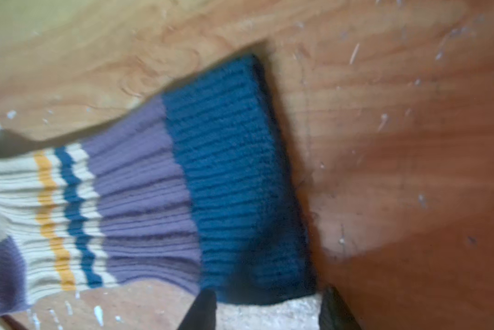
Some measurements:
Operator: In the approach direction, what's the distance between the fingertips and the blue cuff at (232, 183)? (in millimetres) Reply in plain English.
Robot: Projected onto the approach axis, the distance from the fingertips to the blue cuff at (232, 183) comes to 25 mm.
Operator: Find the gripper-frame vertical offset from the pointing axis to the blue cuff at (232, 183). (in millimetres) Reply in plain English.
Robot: The up/down offset of the blue cuff at (232, 183) from the tool axis, in the tool frame, is 25 mm up.
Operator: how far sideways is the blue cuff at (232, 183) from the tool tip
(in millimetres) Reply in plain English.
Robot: The side-to-side move that centers the gripper on the blue cuff at (232, 183) is 13 mm to the left.
